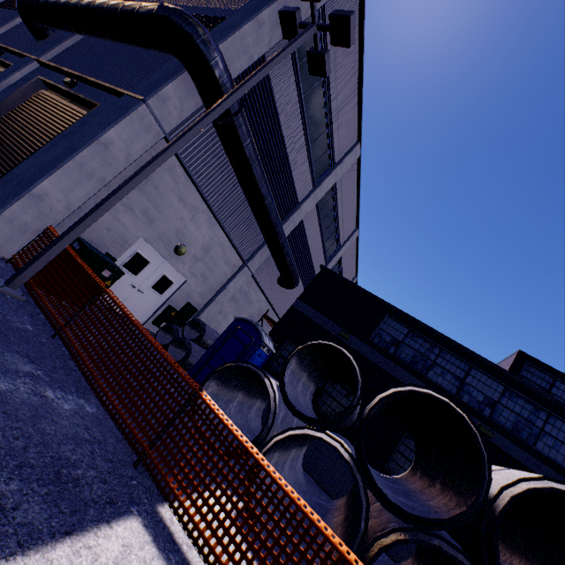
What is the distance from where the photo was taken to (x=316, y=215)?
57.0 ft

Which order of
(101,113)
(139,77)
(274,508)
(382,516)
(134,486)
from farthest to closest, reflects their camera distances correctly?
(139,77)
(101,113)
(382,516)
(134,486)
(274,508)

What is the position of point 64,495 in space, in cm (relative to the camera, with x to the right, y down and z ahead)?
(-209, 205, 271)

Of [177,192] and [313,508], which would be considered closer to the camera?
[313,508]

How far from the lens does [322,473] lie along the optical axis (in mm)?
10719

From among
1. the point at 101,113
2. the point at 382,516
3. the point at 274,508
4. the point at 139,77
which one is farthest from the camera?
the point at 139,77

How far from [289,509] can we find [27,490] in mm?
2542

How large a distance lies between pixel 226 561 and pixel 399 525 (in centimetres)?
282

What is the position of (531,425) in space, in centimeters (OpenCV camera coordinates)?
(895, 514, 1018)

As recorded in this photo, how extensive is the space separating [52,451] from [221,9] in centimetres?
1297

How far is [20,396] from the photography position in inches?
133

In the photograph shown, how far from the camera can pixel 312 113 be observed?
12.7m

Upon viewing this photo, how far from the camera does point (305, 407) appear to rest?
948 cm

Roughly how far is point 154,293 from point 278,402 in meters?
7.00

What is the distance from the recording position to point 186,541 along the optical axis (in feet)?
11.0

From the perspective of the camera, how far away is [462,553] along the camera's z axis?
4.02 meters

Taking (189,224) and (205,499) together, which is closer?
(205,499)

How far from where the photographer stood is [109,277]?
7.51 m

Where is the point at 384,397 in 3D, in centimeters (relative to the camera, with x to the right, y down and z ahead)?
(182, 206, 505)

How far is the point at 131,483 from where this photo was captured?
138 inches

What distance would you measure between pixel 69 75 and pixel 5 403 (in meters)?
11.3

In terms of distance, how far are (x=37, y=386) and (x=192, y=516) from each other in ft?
8.66

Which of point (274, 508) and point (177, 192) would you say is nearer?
point (274, 508)
